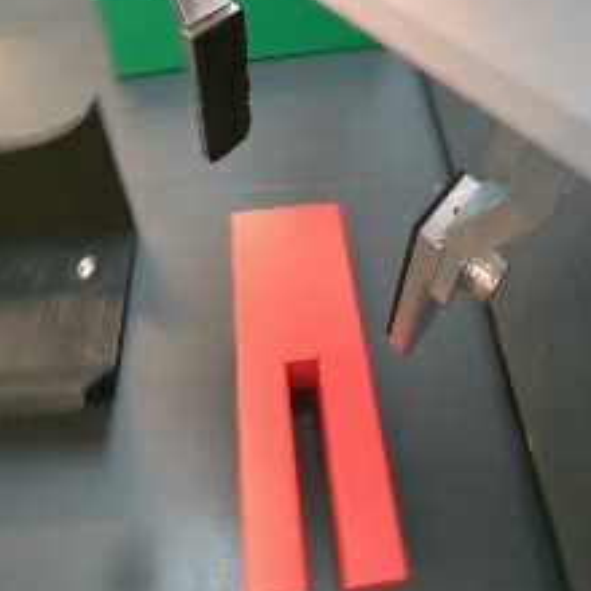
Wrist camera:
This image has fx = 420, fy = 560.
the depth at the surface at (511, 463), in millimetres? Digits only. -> 205
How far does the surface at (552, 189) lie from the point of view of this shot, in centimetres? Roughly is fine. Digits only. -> 9
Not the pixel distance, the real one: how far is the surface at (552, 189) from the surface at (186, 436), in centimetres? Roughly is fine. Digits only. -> 17
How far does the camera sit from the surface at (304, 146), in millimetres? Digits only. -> 302
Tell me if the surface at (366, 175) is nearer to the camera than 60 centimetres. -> Yep.
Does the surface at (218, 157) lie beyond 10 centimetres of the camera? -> Yep.
